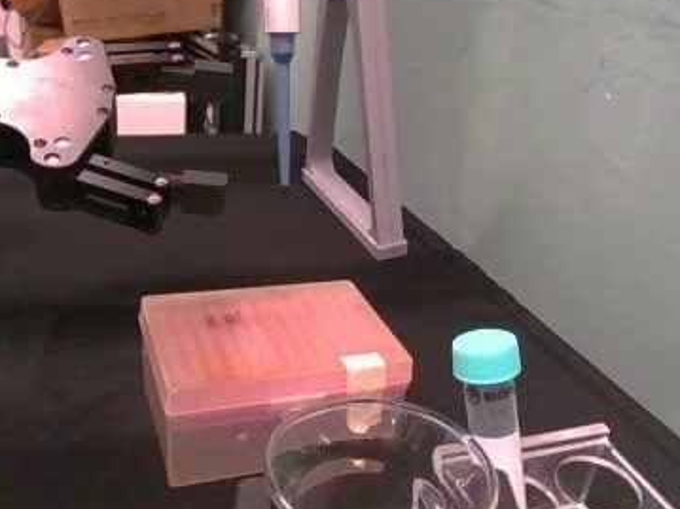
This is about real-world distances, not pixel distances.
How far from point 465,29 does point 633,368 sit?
19.24 inches

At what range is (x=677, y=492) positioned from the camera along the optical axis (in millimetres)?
361

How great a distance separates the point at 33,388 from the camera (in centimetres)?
38.1

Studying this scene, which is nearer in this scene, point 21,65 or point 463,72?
point 21,65

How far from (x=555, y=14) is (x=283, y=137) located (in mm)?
467

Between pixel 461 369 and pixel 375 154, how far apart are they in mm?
331

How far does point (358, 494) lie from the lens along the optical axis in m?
0.15

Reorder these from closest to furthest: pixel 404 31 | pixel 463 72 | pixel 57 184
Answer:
pixel 57 184, pixel 463 72, pixel 404 31

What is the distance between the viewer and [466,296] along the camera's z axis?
52.4 centimetres

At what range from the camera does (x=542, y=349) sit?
0.47 meters

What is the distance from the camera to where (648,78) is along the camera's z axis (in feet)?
2.38

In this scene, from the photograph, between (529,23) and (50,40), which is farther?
(50,40)

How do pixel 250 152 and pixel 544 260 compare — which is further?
pixel 544 260

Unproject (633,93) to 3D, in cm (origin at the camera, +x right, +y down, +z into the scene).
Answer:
(29.6, -16.2, 74.6)

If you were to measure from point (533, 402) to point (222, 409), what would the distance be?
0.19 metres

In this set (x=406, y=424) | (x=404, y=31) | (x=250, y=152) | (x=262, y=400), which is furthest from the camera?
(x=404, y=31)

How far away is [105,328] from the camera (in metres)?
0.44

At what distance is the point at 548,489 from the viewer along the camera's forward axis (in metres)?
0.27

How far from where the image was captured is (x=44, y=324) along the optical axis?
1.425 feet

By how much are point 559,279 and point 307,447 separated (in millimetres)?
772

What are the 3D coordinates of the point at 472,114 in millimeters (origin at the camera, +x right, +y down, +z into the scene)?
(178, -188, 997)

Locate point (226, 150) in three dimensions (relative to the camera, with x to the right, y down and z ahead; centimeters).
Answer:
(-11.1, -10.2, 73.1)

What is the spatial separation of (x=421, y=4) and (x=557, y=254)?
1.440ft
